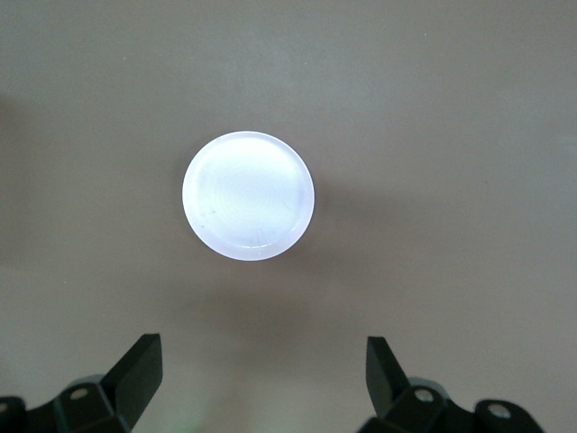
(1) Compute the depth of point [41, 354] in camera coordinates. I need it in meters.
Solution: 0.583
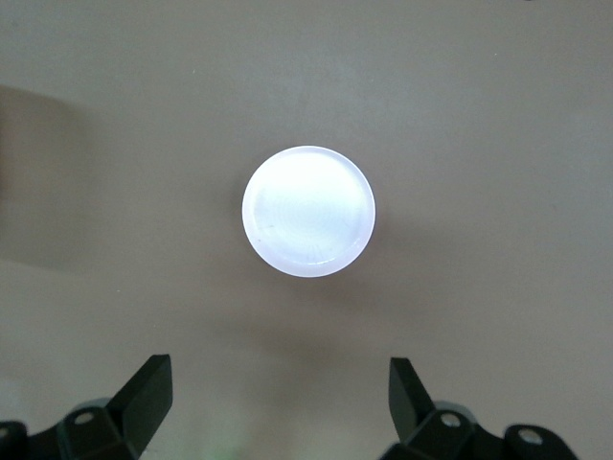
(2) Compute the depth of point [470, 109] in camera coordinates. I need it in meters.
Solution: 0.492
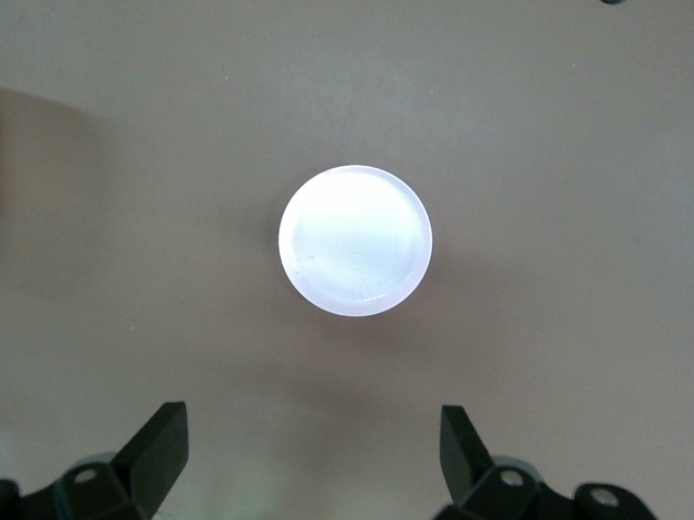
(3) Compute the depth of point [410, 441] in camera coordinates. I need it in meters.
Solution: 0.600
